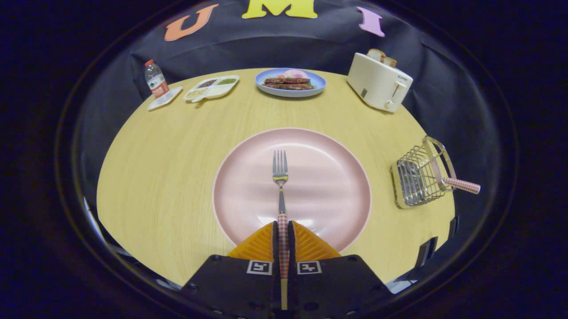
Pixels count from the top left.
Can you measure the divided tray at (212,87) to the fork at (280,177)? Approx. 14.4 in
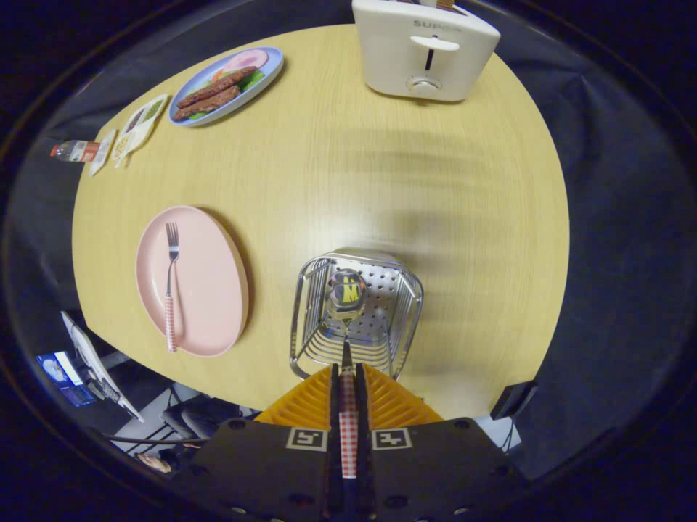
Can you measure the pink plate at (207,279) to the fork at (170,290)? Approx. 3.2 in
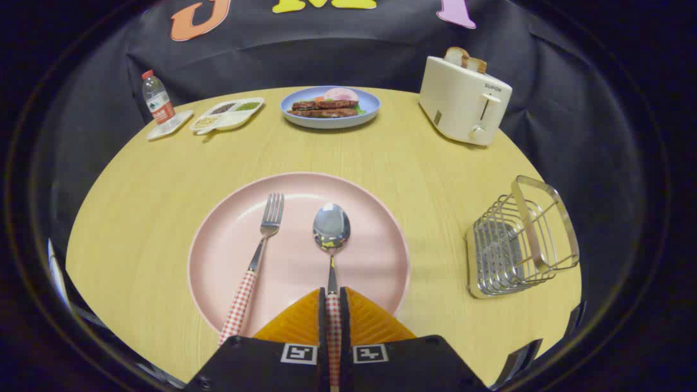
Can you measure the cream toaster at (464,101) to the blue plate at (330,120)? Approx. 9.2 in
